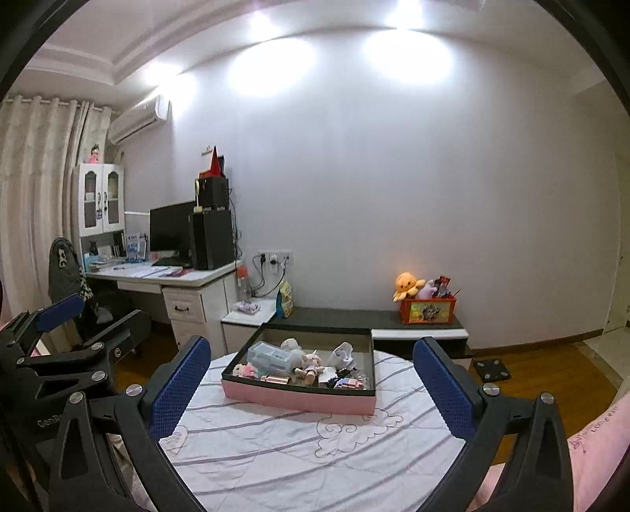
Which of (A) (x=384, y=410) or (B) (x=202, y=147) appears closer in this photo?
(A) (x=384, y=410)

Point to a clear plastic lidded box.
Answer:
[272,357]

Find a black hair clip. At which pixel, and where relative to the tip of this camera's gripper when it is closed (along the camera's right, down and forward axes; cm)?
(341, 373), offset (5.8, 15.6, 29.2)

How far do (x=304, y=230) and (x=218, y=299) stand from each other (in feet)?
2.243

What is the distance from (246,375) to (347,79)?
1.739m

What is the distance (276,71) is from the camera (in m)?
1.326

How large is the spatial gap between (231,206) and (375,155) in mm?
1010

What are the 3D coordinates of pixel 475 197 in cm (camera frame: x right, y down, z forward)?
(106.1, -46.2, 124.5)

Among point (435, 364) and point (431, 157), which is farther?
point (431, 157)

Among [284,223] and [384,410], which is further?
[284,223]

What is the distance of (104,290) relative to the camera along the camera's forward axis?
1.359m

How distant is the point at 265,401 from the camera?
38.0cm

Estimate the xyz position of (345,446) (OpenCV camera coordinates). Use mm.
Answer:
(52, 260, 286)

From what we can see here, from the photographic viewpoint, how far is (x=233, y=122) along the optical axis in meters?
1.475

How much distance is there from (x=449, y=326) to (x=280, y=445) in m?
1.251

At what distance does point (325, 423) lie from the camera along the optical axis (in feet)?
1.110

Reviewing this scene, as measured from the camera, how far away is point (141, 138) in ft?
5.510

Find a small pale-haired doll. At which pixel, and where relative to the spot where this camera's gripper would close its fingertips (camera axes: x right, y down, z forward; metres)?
(309, 364), offset (-0.002, 0.147, 0.318)

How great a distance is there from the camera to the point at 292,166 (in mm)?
1459

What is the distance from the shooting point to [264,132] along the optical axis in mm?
1448
